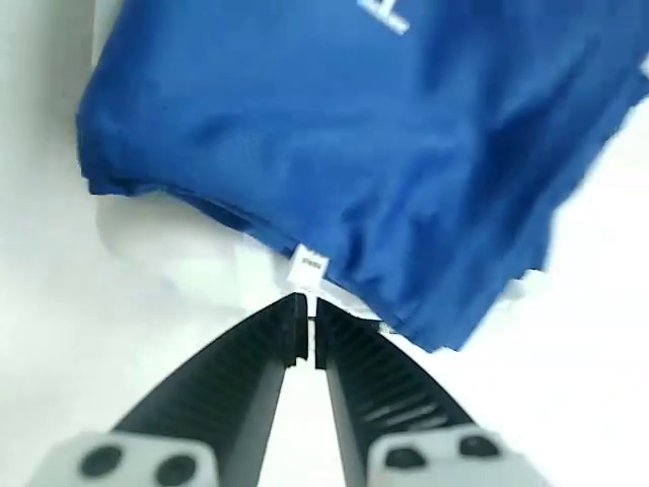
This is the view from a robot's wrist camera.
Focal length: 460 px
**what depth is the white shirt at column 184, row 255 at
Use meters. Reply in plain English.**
0.219m.

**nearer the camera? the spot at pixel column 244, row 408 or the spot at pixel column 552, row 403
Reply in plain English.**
It's the spot at pixel column 244, row 408.

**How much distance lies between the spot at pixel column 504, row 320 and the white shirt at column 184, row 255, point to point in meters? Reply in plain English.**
Just about 0.185m.

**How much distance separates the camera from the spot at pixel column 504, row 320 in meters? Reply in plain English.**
About 0.272m.

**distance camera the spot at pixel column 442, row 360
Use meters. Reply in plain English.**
Roughly 0.265m from the viewpoint.

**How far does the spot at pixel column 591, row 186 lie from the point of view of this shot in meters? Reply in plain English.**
0.277m or so.

